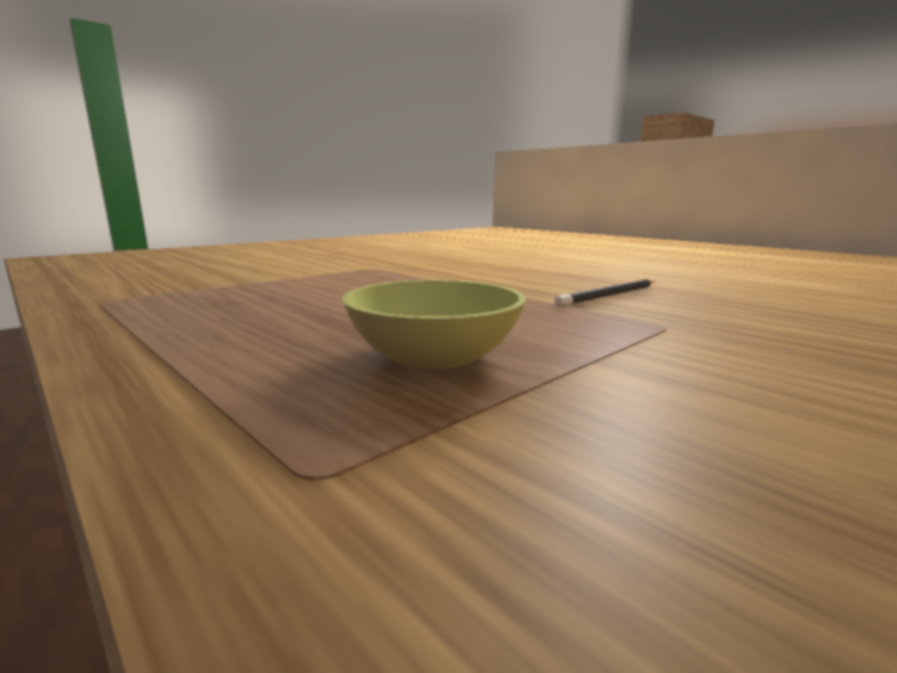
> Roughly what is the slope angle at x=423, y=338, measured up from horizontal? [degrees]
65 deg
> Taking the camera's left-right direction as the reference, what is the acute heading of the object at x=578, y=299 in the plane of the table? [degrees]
39 deg
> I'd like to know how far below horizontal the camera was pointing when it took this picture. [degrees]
17 deg
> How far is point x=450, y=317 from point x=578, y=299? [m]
0.19 m
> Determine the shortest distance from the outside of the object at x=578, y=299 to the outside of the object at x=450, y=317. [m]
0.10 m
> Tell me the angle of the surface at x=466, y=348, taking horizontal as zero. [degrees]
55 deg
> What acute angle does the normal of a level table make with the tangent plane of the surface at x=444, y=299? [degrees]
25 deg
